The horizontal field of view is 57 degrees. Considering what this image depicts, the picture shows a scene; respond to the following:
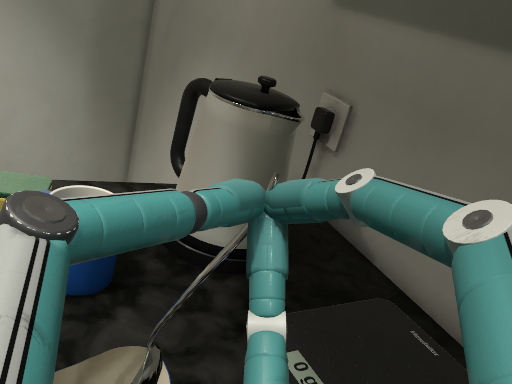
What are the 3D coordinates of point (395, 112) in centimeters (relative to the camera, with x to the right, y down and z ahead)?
(20.8, -11.9, 70.5)

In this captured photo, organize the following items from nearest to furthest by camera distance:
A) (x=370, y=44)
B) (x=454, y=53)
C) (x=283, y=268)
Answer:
1. (x=283, y=268)
2. (x=454, y=53)
3. (x=370, y=44)

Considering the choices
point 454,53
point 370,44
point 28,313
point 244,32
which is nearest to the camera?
point 28,313

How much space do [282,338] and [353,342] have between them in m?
0.40

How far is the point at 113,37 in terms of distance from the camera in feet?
5.80

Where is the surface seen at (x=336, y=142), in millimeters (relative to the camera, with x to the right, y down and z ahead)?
(138, -85, 809)

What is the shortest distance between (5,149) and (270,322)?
1.89m

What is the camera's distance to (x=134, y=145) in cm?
196.7

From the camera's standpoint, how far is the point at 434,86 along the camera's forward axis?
644mm

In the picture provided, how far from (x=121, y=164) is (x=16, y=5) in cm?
70.3

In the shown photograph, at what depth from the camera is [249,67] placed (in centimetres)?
110.7

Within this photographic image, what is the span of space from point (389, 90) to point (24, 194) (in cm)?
68.8

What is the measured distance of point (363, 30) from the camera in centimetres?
77.0

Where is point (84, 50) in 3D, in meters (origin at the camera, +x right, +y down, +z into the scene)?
(-0.633, -0.522, 1.744)

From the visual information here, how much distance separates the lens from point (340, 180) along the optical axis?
14.6cm

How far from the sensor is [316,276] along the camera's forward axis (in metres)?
0.66

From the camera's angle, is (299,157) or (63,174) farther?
(63,174)

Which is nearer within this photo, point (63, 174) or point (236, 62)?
point (236, 62)

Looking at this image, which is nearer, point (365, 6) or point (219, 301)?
point (219, 301)

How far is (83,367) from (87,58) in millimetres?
1715

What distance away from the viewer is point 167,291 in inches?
21.58

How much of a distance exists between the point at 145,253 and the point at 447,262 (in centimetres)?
54.3

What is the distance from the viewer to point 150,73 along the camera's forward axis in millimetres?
1793
